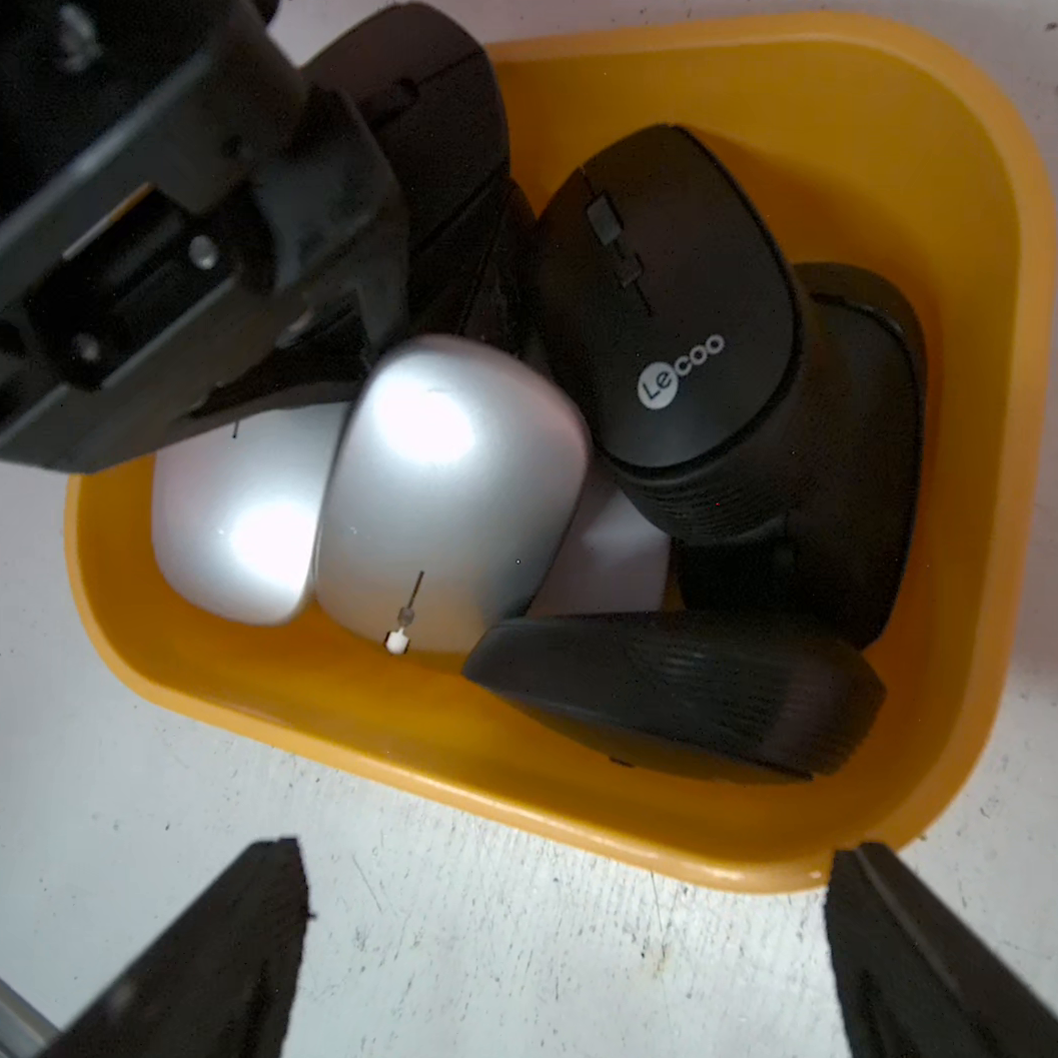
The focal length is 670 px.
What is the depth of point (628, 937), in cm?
20.6
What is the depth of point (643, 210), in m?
0.16
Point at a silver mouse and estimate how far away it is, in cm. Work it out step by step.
Position in the image: (461, 461)
Opposite edges: (383, 642), (510, 357)
Span in the image = √((510 - 383)² + (642 - 357)²) = 312 px
Real span ≈ 8.1 cm
Depth = focal length × real span / span in the image = 670 × 8.1 / 312 = 17.4 cm
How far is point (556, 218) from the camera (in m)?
0.17
